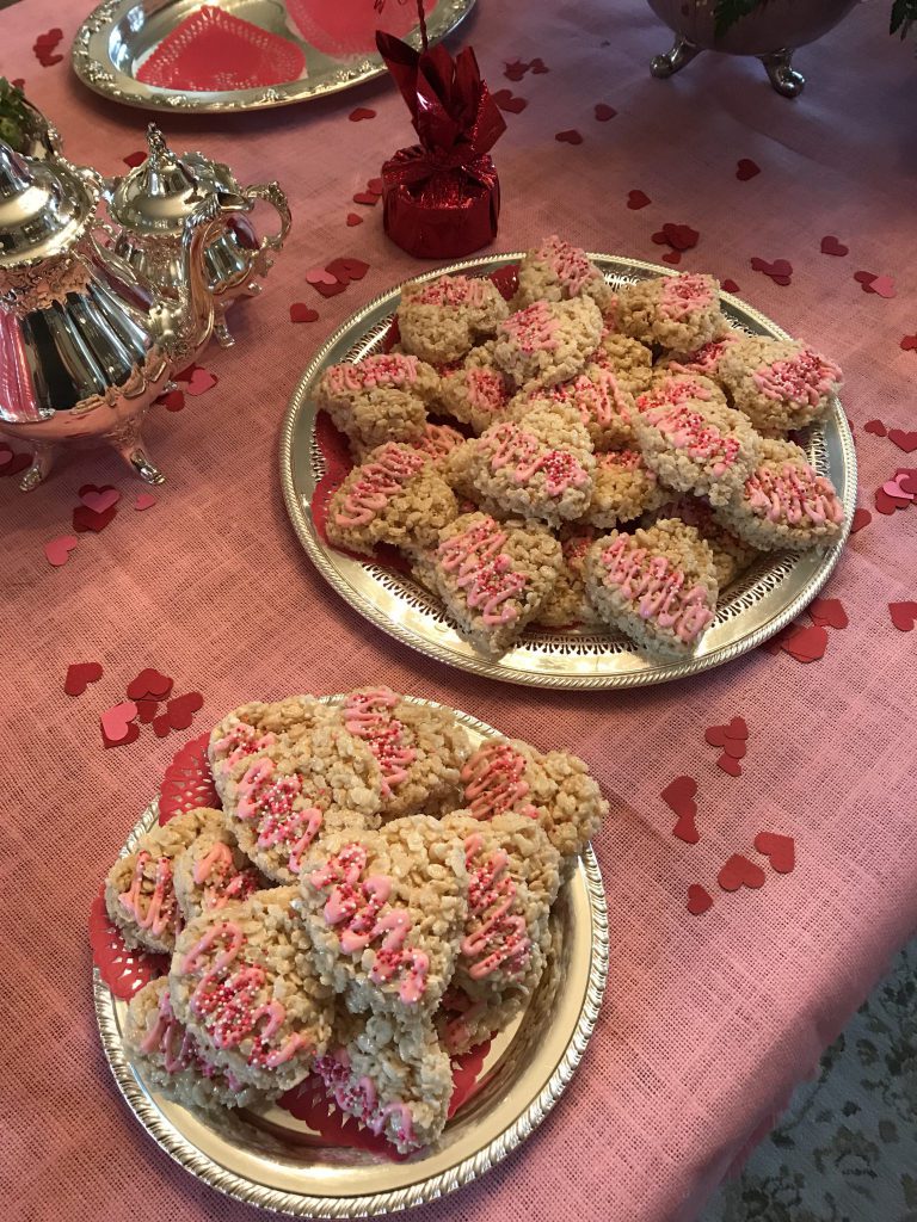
camera depth of the heart-shaped rice krispie treat @ (x=252, y=989) (cm)	45
viewer distance to the rice krispie treat @ (x=387, y=915) (cm)	44
farther one between the red foil wrapped candy @ (x=444, y=154) and the round gold-rimmed platter @ (x=554, y=648)	red foil wrapped candy
the point at (x=1, y=971) depth estimate (cm)	54
range to the point at (x=454, y=156) (cm)	76
the point at (x=502, y=371) depth estimate (cm)	68
depth of the point at (x=217, y=106) (cm)	90
